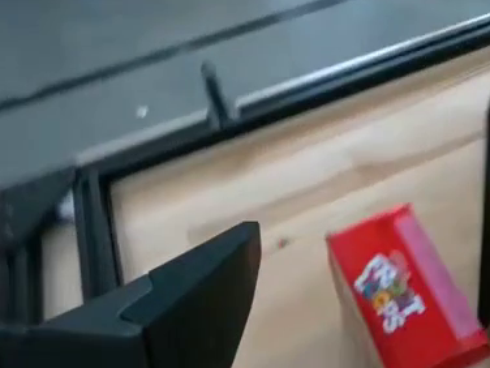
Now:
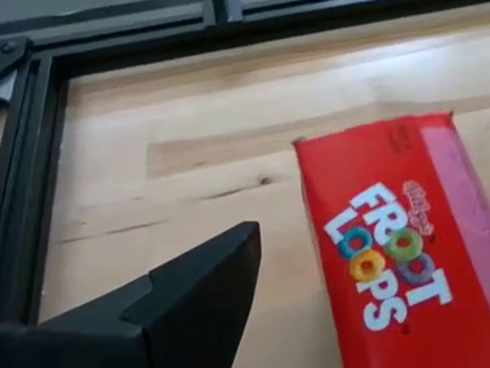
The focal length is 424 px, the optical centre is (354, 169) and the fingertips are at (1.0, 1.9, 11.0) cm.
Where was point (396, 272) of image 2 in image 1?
[396, 301]
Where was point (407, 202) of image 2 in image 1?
[395, 262]
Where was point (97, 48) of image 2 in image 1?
[131, 161]
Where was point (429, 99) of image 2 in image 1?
[393, 157]
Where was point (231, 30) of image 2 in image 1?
[233, 127]
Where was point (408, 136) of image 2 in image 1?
[389, 225]
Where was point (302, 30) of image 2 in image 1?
[289, 117]
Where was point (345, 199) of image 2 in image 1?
[362, 266]
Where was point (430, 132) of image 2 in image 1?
[400, 220]
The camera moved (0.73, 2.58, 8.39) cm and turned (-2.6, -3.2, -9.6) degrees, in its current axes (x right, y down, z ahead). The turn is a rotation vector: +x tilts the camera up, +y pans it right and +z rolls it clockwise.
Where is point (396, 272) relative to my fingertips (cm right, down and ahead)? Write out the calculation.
In image 1: (396, 301)
Lens distortion: small, but the shift is too small to rely on once the turn is undone
Estimated depth ≈ 8.4 cm
Right of the camera = (x − centre x) × depth ÷ focal length = (396 − 354) × 8.4 ÷ 424 = 0.8 cm
Down from the camera = (y − centre y) × depth ÷ focal length = (272 − 169) × 8.4 ÷ 424 = 2.0 cm
Offset = (right, down, depth) − fingertips = (0.8, 2.0, 8.4) − (1.0, 1.9, 11.0) = (-0.2, 0.1, -2.6) cm
Between the fingers? yes
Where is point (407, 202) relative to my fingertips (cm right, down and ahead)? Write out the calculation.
In image 1: (395, 262)
Lens distortion: small
With the camera's turn undone = (395, 262) rotated by (2.6, 3.2, 9.6) degrees = (404, 250)
Shift in y = 250 − 202 = 48 px
Pixels from centre = 250 − 169 = 81 px
Depth = (focal length × move down − pixels from centre × move ahead) ÷ shift = (424 × 2.58 − 81 × 8.39) ÷ 48 = (1093.92 − 679.59) ÷ 48 = 414.33 ÷ 48 = 8.6 cm
Right of the camera = (x − centre x) × depth ÷ focal length = (407 − 354) × 8.6 ÷ 424 = 1.1 cm
Down from the camera = (y − centre y) × depth ÷ focal length = (202 − 169) × 8.6 ÷ 424 = 0.7 cm
Offset = (right, down, depth) − fingertips = (1.1, 0.7, 8.6) − (1.0, 1.9, 11.0) = (0.1, -1.2, -2.4) cm
Between the fingers? no
